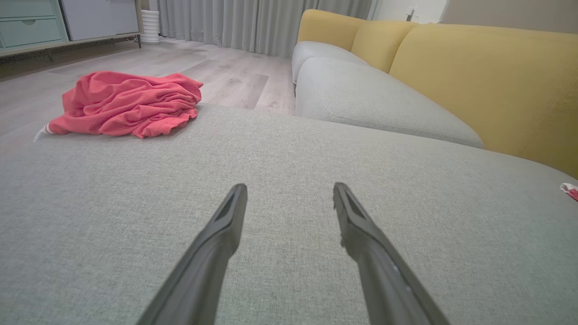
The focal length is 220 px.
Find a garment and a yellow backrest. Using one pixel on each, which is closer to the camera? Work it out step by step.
Garment: pixel (119, 104), depth ≈ 28.6 cm
Yellow backrest: pixel (496, 72), depth ≈ 71.5 cm
Comparison: 28.6 < 71.5
Closer: garment
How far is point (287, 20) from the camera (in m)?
3.167
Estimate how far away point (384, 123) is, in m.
0.633
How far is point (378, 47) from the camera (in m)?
1.736
